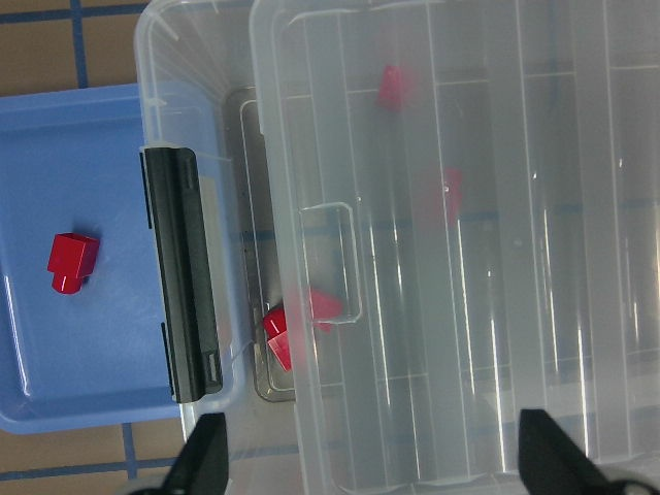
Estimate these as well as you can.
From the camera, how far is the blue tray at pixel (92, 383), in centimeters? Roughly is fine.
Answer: Around 50cm.
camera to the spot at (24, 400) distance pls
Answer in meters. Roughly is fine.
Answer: Maybe 0.49m.
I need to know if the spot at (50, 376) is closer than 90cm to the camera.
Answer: yes
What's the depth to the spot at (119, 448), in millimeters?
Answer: That's 505mm.
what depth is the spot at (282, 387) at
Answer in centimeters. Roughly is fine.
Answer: About 50cm from the camera.
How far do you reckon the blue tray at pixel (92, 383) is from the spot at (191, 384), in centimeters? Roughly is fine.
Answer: Straight line: 24cm.
